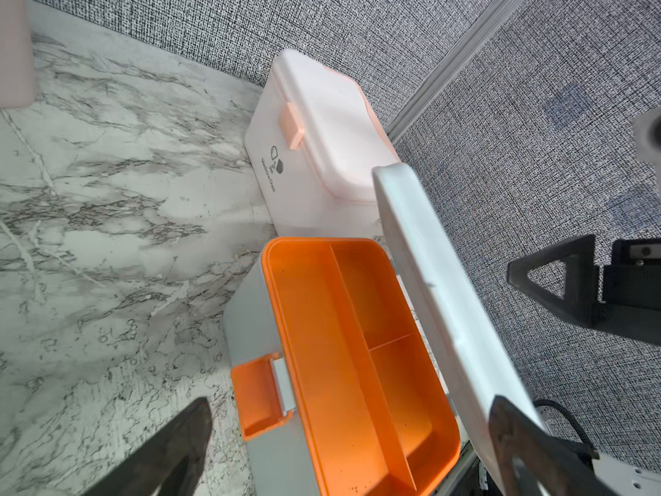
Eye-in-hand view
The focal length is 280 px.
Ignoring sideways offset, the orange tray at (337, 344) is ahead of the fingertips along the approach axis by 122 millimetres.
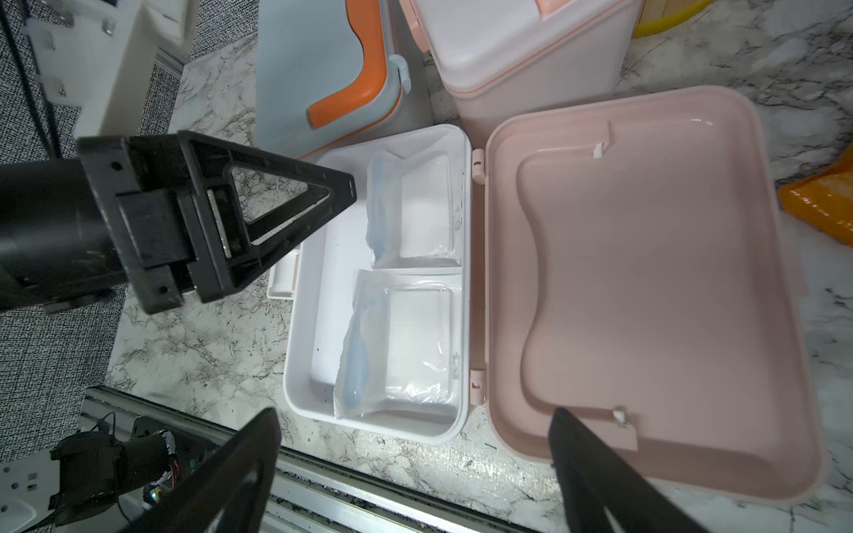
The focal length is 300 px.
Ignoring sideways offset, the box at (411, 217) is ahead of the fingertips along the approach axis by 183 millimetres.
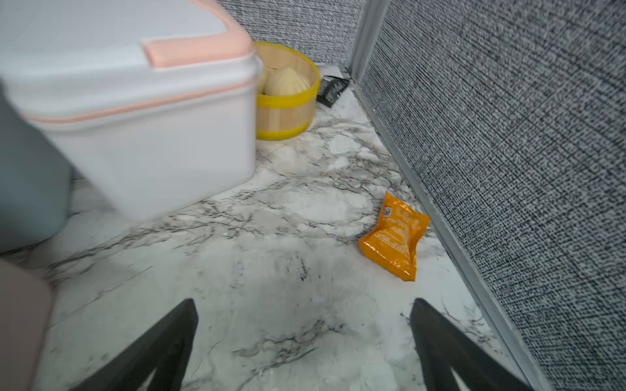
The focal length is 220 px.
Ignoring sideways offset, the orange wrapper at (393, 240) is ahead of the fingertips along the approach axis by 139 millimetres.
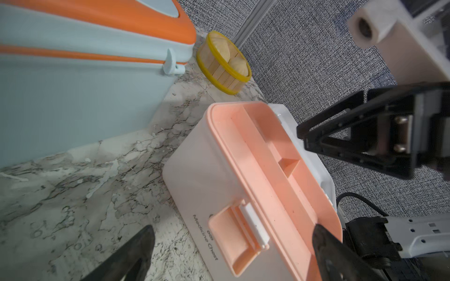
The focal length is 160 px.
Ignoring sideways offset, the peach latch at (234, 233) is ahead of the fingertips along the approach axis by 15 millimetres.
